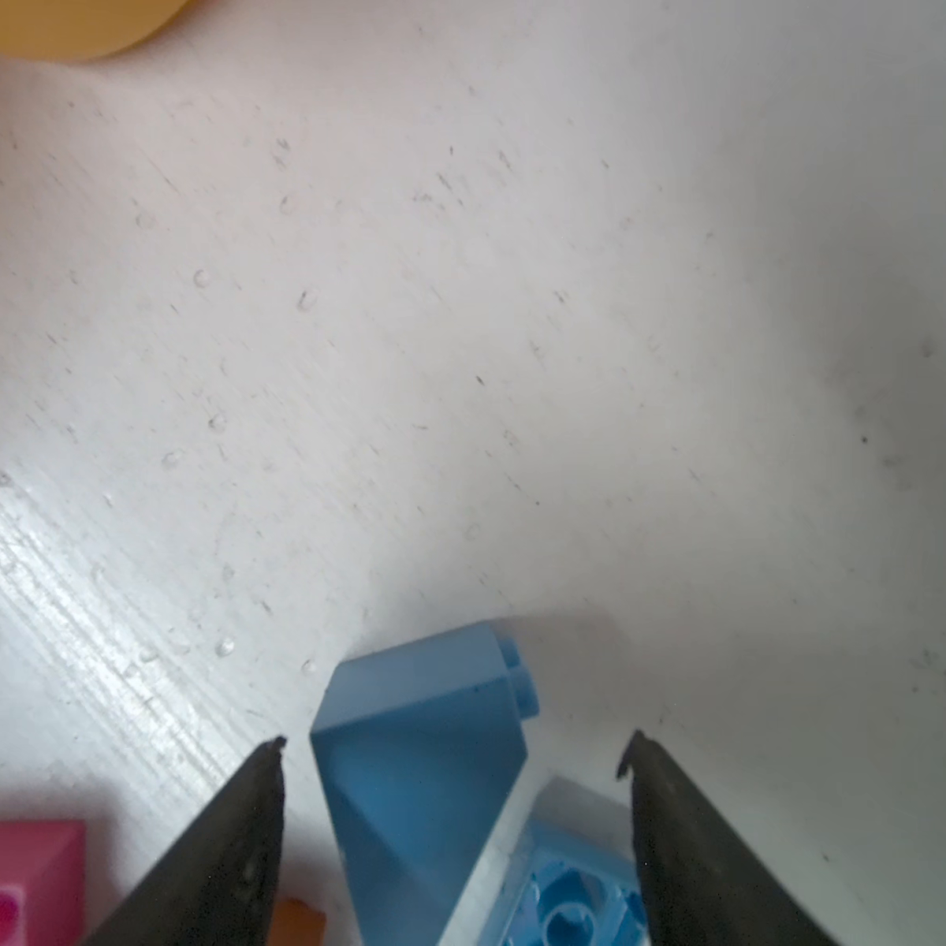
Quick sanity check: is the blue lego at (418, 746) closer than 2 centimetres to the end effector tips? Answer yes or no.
Yes.
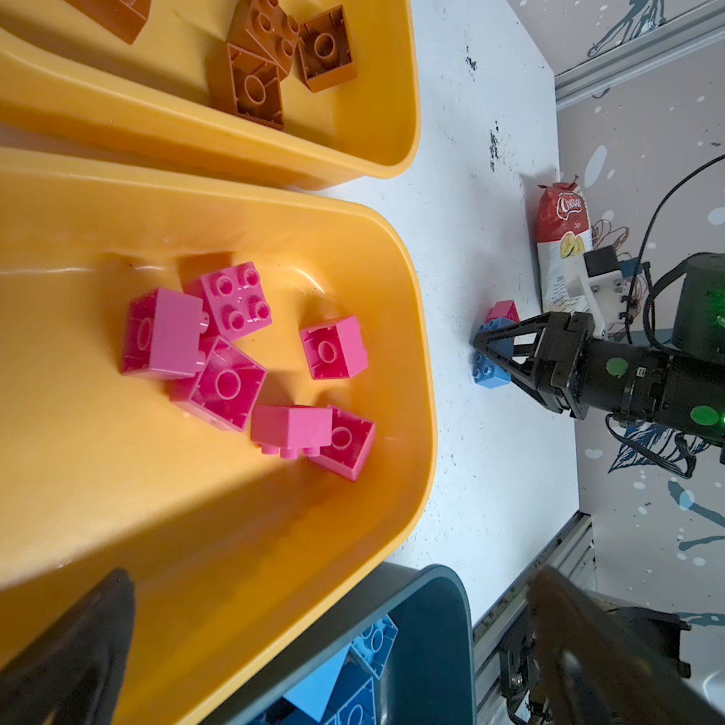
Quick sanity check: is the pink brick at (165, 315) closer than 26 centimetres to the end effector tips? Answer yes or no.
Yes.
